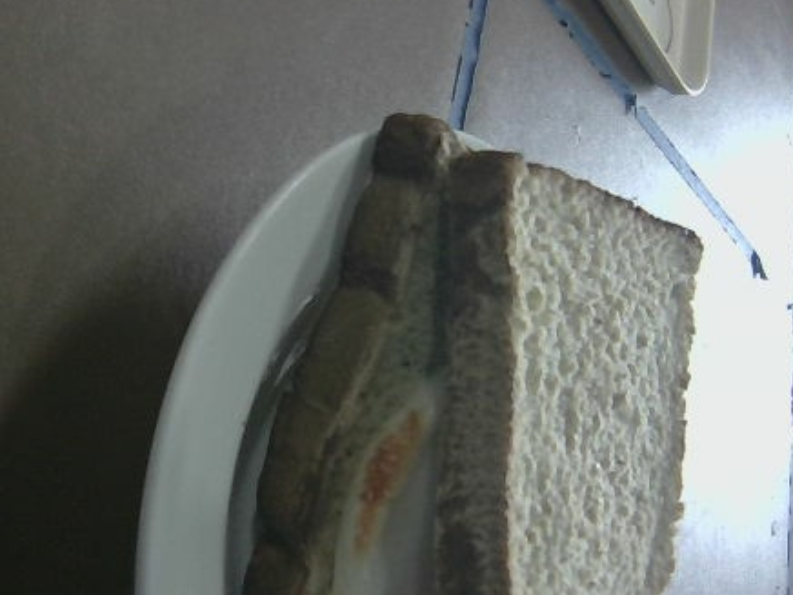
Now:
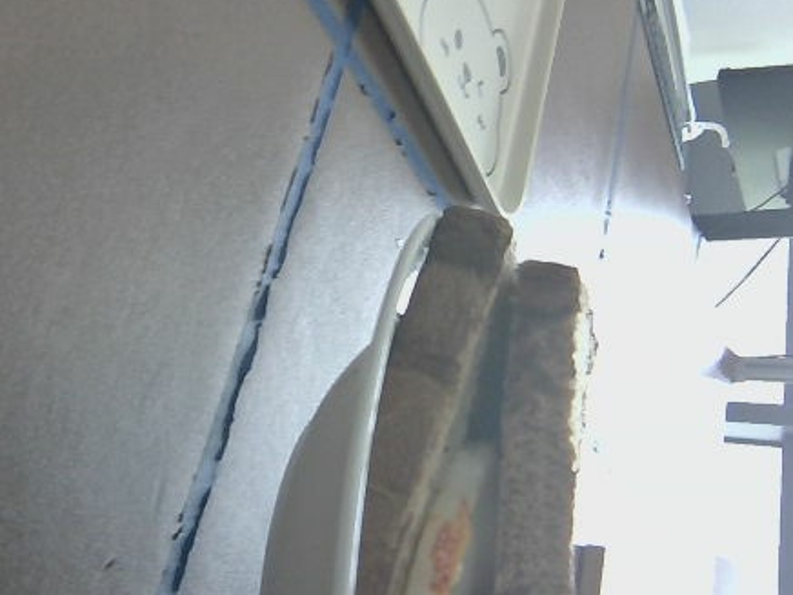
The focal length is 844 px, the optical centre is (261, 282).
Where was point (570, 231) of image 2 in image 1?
[762, 111]
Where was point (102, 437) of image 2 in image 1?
hidden
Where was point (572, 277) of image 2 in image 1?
moved
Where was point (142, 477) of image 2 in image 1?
hidden
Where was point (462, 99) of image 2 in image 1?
out of view
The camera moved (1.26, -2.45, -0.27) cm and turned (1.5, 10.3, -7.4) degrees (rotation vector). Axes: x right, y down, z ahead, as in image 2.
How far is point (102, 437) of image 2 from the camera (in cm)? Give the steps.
Same point in image 1: hidden, so can't triangulate
Estimated depth ≈ 23.5 cm
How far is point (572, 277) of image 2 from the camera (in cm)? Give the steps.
Same point in image 1: it moved, so can't triangulate
Estimated depth ≈ 18.3 cm
